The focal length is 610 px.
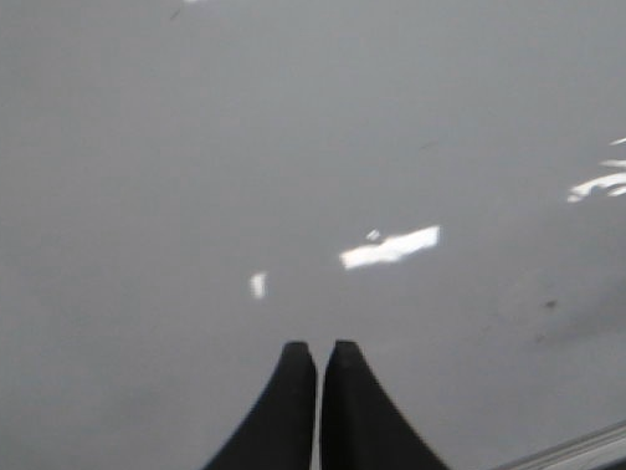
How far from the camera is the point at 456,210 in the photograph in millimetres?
350

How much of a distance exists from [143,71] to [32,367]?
168mm

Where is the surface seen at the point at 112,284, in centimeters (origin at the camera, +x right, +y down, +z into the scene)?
(-10.6, 2.6, 32.7)

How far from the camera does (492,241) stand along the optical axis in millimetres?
350

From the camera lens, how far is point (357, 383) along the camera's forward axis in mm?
96

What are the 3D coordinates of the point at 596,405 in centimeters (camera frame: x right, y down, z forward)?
(15.7, 9.4, 34.5)

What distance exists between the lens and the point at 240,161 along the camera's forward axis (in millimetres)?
342

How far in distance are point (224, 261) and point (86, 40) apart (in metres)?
0.147

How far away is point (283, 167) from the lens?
344 mm

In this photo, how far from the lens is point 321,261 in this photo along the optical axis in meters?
0.339

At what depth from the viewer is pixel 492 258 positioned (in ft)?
1.144

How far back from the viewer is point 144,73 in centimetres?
34.4

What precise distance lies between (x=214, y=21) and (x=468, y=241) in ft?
0.637

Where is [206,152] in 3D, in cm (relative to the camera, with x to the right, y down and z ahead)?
(-5.9, -4.6, 34.1)

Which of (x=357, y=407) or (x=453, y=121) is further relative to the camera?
(x=453, y=121)

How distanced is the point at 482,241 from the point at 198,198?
16.2 cm

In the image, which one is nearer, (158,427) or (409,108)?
(158,427)

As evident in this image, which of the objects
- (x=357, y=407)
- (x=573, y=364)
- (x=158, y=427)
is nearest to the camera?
(x=357, y=407)

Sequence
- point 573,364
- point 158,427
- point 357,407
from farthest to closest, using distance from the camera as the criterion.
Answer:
point 573,364 > point 158,427 > point 357,407

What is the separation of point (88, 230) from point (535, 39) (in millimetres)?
284

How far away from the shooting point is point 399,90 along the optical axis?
35.7cm

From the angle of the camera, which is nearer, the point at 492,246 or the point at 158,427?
the point at 158,427

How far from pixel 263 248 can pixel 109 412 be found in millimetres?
114
